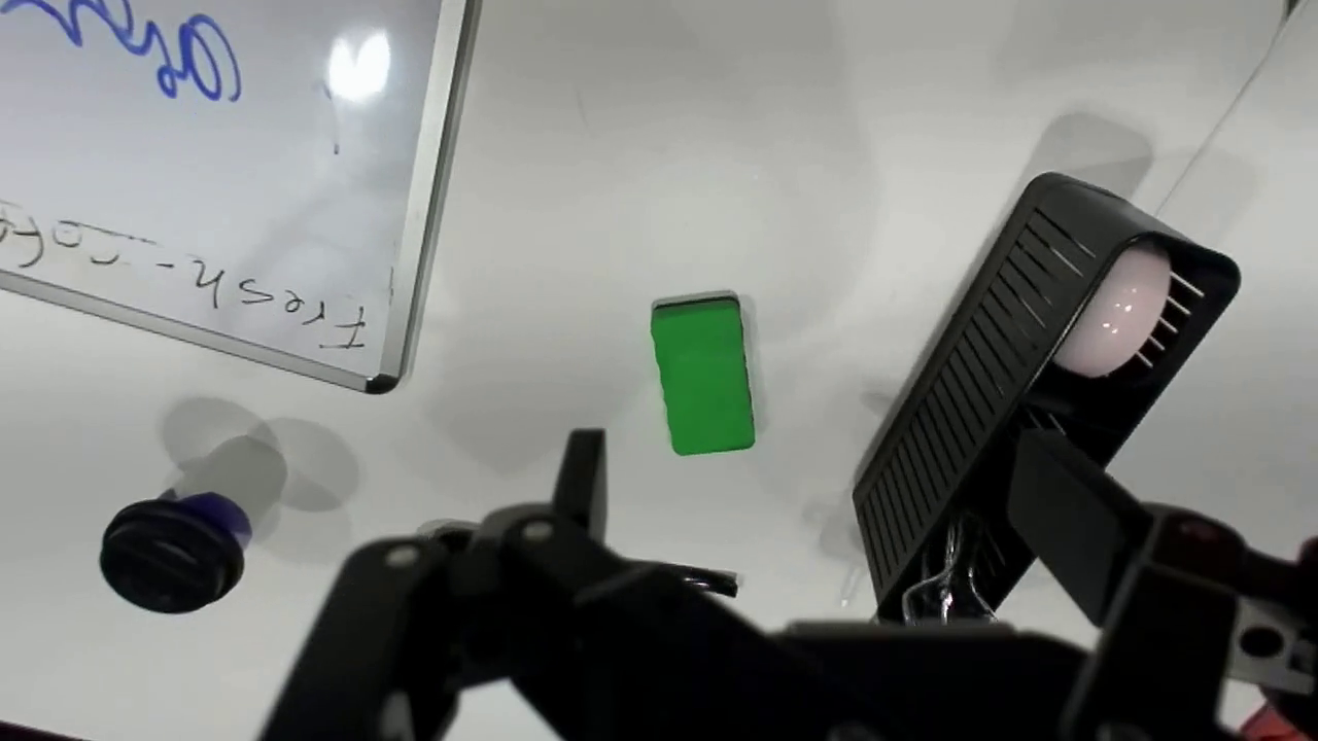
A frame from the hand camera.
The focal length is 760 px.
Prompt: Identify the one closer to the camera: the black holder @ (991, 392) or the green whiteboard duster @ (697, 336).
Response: black holder

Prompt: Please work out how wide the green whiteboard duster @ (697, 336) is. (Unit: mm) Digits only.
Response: 54

